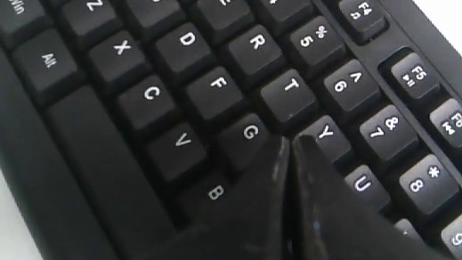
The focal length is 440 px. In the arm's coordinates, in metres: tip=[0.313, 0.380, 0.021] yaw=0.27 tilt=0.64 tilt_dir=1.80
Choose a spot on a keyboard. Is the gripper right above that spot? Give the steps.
Keyboard: at (187, 42)
Spot straight below the gripper: (286, 192)
Gap right in the picture ≈ -0.033 m
Gap up in the picture ≈ 0.047 m
Picture right, in the arm's axes = (cos(yaw), sin(yaw)) = (cos(0.27), sin(0.27)) = (0.964, 0.267)
Picture up, in the arm's axes = (-sin(yaw), cos(yaw)) = (-0.267, 0.964)
Move = gap right × picture right + gap up × picture up = -0.033 × (0.964, 0.267) + 0.047 × (-0.267, 0.964) = (-0.044, 0.036) m
Goal = tip + move = (0.313, 0.380) + (-0.044, 0.036) = (0.269, 0.416) m
Length of the move = √((-0.044)² + 0.036²) = 0.057 m
Lined up (within 0.02 m)? 0.057 ≥ 0.02, so no
